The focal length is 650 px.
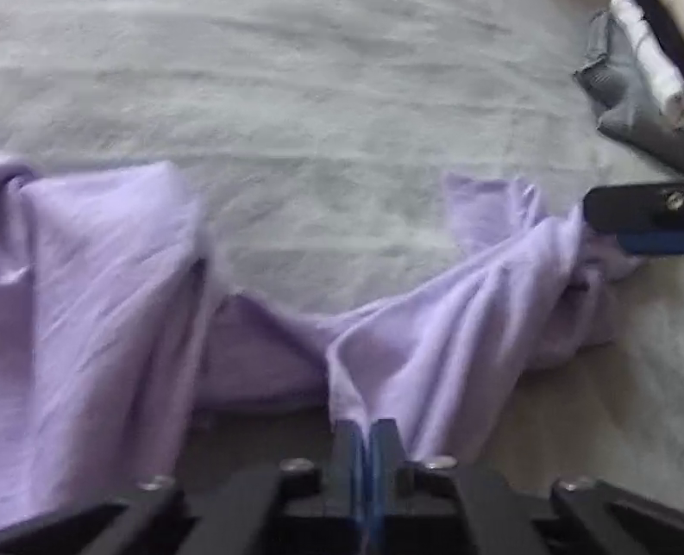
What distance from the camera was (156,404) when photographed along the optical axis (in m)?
0.156

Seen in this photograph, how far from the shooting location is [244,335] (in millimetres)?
178

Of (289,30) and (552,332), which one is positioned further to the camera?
(289,30)

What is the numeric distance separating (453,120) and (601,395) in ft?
0.610

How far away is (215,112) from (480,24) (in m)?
0.298

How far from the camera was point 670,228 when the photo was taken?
8.21 inches

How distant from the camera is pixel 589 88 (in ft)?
1.602

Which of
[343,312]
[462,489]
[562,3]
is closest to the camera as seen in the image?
[462,489]

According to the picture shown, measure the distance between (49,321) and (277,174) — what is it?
132 millimetres

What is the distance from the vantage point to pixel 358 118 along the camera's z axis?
323 mm

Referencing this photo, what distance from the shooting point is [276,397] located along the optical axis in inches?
7.32

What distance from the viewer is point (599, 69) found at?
0.485m

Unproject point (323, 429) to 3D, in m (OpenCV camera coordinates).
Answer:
(-0.006, 0.046, 0.193)

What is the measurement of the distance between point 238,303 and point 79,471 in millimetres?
63

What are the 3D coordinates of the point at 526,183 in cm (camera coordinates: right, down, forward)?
(9.9, -5.1, 33.5)

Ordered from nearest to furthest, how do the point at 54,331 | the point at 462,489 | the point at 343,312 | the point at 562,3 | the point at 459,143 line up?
the point at 462,489 < the point at 54,331 < the point at 343,312 < the point at 459,143 < the point at 562,3

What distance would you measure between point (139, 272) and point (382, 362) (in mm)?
79

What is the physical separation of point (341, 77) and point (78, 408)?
25.6 centimetres

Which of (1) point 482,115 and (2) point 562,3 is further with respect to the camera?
(2) point 562,3

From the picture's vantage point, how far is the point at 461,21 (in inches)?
18.68

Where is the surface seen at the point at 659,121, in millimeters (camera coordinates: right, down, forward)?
(249, -124, 454)

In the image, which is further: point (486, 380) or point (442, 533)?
point (486, 380)

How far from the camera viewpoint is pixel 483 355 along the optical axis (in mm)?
199
